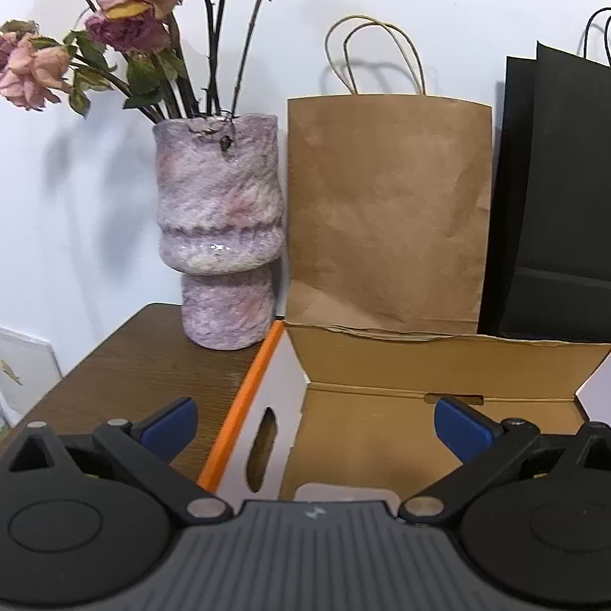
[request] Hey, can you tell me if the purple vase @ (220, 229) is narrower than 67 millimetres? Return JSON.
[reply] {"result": false}
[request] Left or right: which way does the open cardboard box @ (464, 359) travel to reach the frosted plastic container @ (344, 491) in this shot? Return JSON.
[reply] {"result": "left"}
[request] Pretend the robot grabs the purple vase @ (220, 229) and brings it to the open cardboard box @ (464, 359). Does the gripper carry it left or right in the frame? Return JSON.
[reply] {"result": "right"}
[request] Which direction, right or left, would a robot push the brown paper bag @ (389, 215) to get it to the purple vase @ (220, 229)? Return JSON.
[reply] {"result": "left"}
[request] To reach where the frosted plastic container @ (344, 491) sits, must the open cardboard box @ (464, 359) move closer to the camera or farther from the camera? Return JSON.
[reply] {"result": "closer"}
